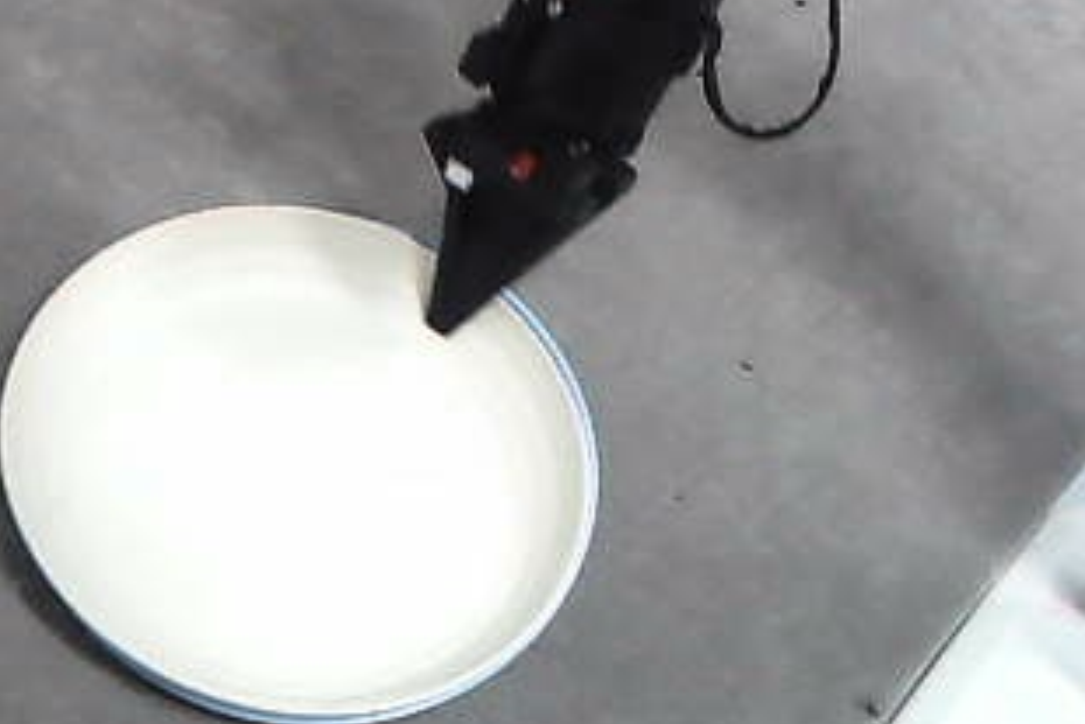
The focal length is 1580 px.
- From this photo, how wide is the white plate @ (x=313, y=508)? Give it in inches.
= 8.4
